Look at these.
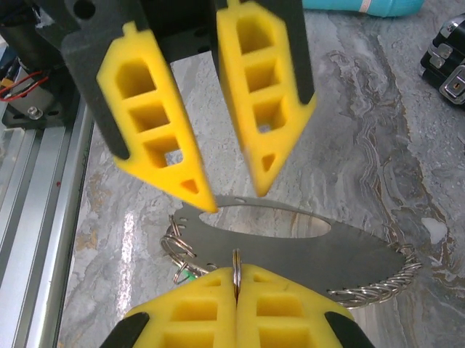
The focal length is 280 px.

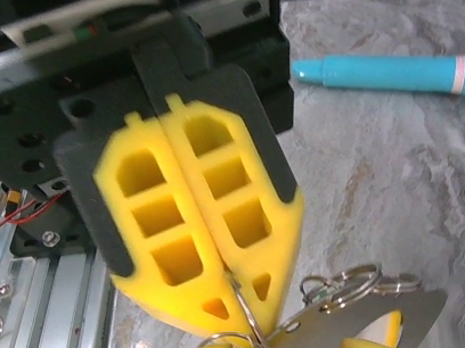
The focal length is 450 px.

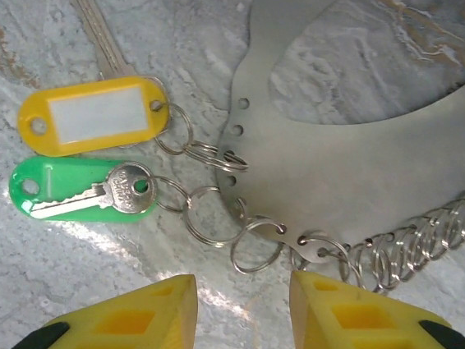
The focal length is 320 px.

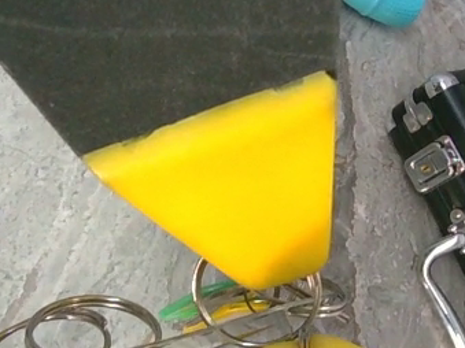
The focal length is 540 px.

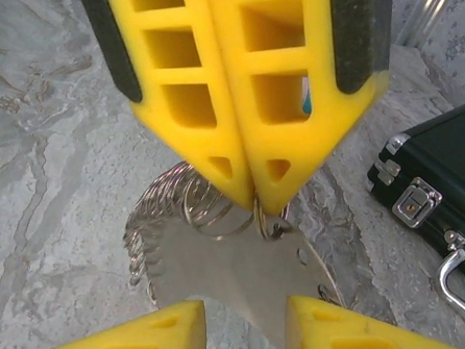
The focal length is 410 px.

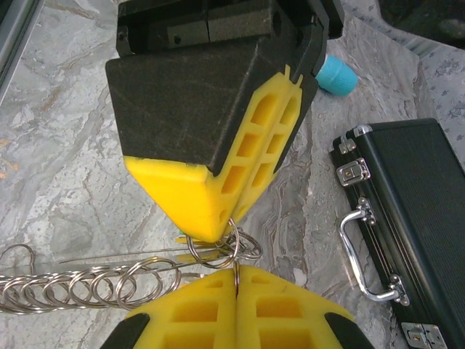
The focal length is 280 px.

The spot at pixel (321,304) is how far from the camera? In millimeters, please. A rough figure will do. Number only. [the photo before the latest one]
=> 85
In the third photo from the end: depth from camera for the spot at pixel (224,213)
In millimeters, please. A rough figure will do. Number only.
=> 78
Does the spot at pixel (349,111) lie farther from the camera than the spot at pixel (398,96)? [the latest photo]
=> no
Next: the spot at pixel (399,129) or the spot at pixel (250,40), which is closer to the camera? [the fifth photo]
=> spot at pixel (250,40)
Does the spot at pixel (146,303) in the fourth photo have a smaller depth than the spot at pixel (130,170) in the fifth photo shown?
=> yes
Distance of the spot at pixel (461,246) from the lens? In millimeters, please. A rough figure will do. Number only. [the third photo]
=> 138
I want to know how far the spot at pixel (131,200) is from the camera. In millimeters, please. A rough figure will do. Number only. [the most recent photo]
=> 246
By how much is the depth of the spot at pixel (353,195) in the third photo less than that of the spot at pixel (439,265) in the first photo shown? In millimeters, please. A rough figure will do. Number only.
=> 85
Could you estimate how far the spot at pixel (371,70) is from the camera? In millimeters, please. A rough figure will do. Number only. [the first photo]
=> 319
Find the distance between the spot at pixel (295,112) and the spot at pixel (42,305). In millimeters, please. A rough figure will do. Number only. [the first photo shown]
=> 230
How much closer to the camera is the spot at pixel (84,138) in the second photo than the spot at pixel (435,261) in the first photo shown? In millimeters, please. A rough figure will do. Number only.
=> 100
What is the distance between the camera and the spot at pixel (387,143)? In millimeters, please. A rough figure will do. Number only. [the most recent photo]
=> 351
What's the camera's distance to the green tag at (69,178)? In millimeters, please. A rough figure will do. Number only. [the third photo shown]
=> 110
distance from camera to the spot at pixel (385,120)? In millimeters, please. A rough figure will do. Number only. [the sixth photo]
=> 498
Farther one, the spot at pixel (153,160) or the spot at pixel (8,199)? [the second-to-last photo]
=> spot at pixel (153,160)
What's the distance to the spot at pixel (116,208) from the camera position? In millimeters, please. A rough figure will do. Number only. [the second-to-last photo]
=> 289
